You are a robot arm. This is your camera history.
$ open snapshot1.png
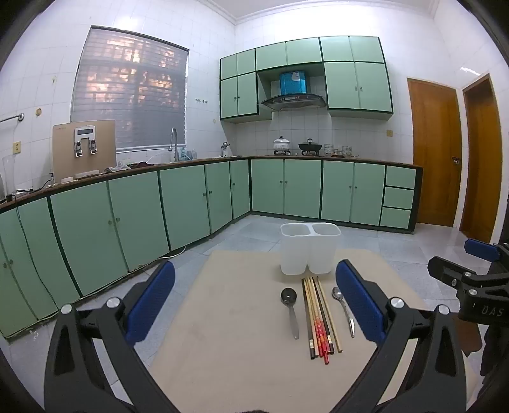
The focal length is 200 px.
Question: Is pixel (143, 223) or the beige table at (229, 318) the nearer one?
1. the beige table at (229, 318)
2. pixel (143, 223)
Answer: 1

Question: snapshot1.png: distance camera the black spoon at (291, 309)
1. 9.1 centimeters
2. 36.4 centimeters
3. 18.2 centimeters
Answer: 2

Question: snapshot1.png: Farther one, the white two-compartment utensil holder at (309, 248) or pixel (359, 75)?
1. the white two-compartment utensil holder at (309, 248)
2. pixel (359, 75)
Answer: 2

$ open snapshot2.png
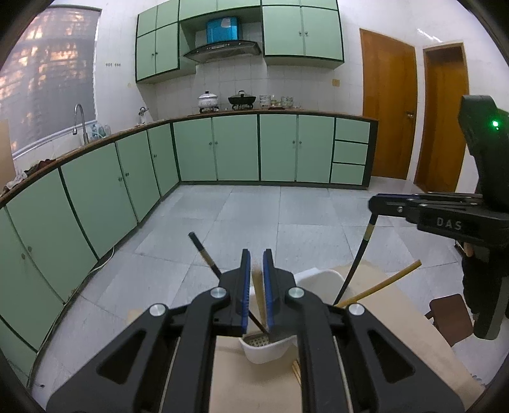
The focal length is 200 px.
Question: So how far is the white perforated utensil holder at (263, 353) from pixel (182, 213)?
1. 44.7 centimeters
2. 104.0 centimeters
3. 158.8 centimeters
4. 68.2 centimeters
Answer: 3

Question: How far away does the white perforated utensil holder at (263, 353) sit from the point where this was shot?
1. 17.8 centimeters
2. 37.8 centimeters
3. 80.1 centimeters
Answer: 1

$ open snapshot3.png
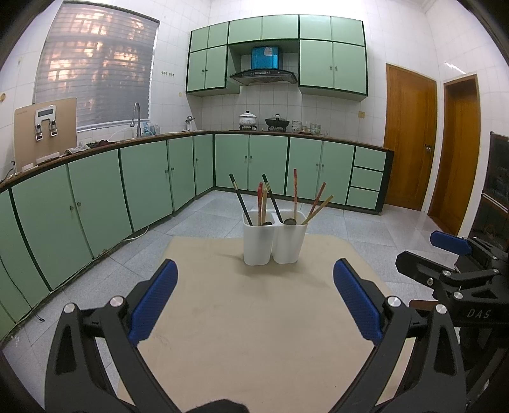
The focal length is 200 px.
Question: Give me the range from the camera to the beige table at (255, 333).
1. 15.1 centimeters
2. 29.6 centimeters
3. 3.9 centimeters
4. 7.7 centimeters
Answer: 2

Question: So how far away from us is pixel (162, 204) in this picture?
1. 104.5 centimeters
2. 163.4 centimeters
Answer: 2

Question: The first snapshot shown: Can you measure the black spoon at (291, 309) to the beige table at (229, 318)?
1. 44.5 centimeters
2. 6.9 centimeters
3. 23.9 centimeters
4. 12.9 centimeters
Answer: 4

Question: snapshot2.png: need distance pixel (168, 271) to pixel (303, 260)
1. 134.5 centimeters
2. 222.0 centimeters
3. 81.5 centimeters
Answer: 3

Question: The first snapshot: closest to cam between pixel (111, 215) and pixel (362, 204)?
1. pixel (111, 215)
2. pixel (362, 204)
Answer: 1

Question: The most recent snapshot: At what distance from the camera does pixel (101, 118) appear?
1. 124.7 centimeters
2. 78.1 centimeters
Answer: 1

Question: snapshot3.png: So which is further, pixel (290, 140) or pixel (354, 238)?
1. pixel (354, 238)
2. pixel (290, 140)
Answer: 2

